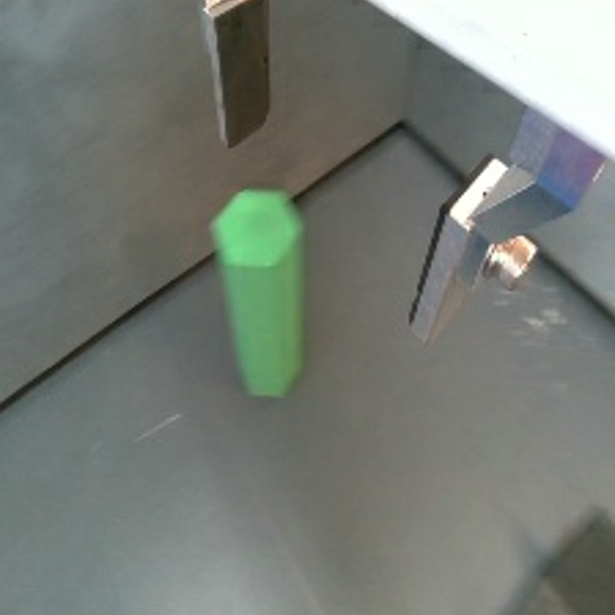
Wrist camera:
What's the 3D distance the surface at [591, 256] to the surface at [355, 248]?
Approximately 0.170 m

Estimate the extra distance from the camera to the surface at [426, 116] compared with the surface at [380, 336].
Approximately 0.085 m

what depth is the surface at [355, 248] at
Approximately 0.335 m

